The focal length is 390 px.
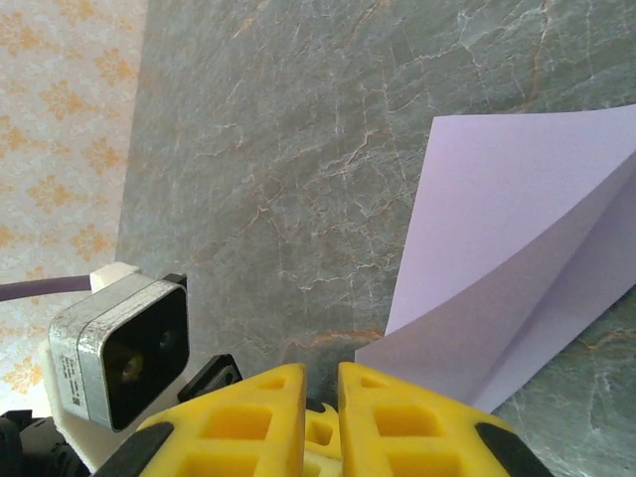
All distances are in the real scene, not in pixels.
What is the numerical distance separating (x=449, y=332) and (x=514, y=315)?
0.024 m

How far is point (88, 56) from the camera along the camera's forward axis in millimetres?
589

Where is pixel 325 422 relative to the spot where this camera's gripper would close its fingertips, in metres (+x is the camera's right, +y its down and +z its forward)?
(0.001, 0.041, 0.064)

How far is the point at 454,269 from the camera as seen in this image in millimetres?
148

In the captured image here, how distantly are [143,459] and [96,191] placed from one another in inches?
25.89

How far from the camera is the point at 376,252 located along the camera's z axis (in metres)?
0.182

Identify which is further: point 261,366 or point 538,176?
point 261,366

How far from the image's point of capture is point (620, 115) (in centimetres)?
11.2

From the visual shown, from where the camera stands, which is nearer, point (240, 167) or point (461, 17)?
point (461, 17)

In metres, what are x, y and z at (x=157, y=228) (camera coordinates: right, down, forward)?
(-0.192, -0.008, 0.453)

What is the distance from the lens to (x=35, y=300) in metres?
0.582

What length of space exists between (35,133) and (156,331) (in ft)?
1.895

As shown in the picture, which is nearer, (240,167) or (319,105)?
(319,105)

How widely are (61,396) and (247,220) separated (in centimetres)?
16.7

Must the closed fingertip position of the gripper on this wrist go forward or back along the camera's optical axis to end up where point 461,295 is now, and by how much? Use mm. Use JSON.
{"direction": "forward", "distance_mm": 50}

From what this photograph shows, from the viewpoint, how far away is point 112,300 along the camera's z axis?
13.6 centimetres

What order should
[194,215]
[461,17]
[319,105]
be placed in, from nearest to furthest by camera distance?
1. [461,17]
2. [319,105]
3. [194,215]

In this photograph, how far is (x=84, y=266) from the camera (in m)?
0.614

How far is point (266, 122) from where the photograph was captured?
0.274m

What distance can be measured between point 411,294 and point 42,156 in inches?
24.45

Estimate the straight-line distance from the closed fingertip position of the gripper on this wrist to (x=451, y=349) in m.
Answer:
0.067

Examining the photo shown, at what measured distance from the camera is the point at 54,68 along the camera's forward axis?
565mm

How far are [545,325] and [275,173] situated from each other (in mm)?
183

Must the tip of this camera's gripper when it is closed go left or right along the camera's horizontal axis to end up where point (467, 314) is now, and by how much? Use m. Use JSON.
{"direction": "right", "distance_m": 0.052}

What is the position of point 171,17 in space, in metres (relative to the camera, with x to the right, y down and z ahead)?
(-0.194, -0.281, 0.496)

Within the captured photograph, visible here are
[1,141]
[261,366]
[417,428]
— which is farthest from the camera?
[1,141]

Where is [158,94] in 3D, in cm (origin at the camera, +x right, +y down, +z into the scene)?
(-21.3, -18.3, 50.2)
